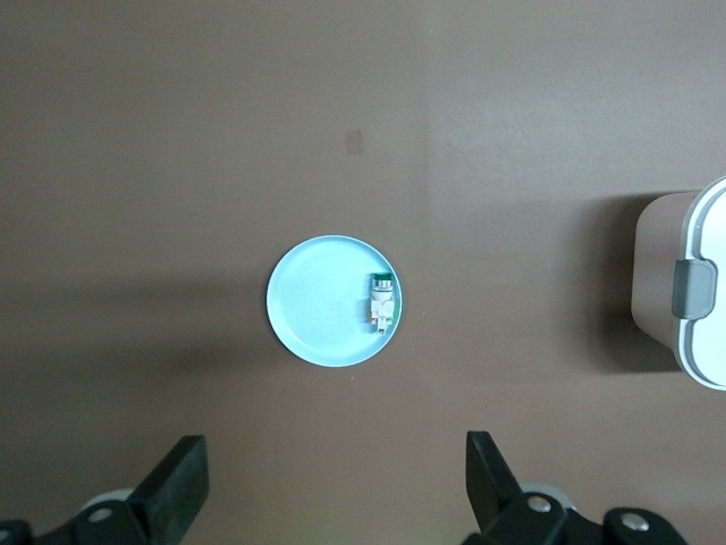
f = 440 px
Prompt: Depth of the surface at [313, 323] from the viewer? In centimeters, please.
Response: 62.0

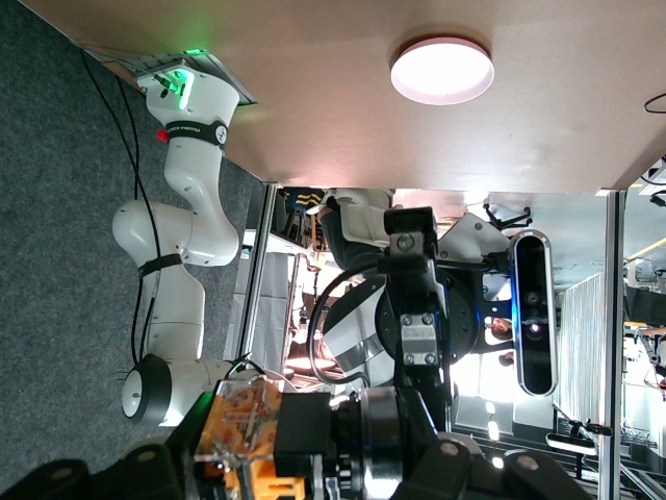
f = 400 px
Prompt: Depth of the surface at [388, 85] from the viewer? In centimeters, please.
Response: 83.6

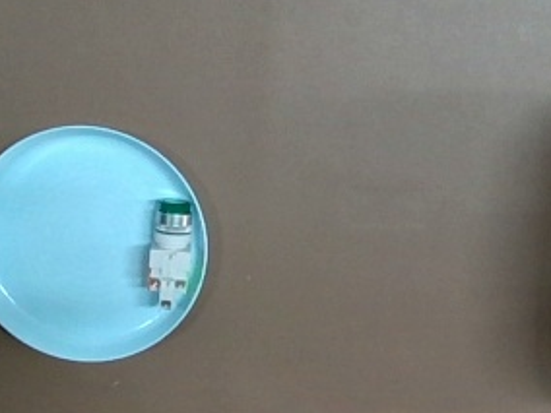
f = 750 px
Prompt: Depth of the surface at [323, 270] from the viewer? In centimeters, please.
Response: 59.5

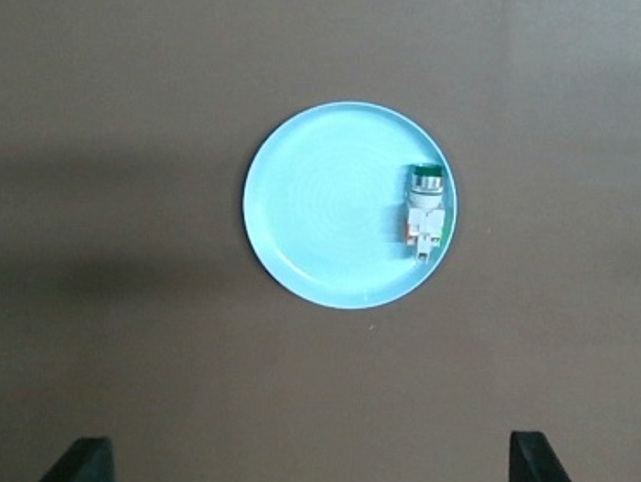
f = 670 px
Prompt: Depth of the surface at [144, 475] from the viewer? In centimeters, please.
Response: 69.2

